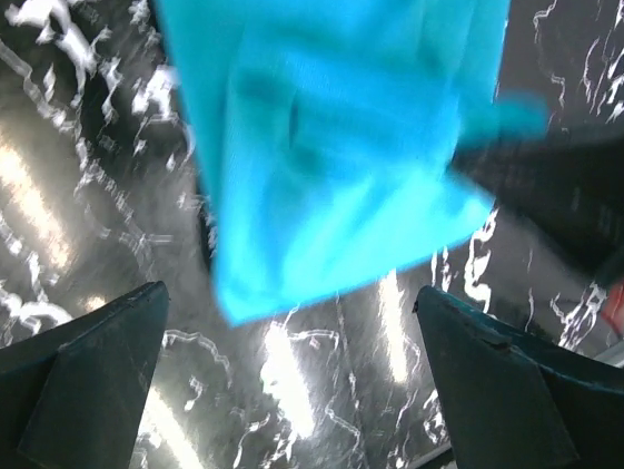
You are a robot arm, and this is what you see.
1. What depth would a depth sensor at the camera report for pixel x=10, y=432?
6.6 centimetres.
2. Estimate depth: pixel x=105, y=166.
It's about 19.6 centimetres away.
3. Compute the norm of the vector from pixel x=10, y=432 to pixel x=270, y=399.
I'd say 25.5 centimetres.
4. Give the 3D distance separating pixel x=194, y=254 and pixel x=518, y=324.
The distance is about 30.6 centimetres.
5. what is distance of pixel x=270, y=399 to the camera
Somewhere near 30.6 centimetres.
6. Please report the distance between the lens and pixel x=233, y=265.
22.2 centimetres or so.
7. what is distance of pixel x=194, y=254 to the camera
Close to 23.4 centimetres.
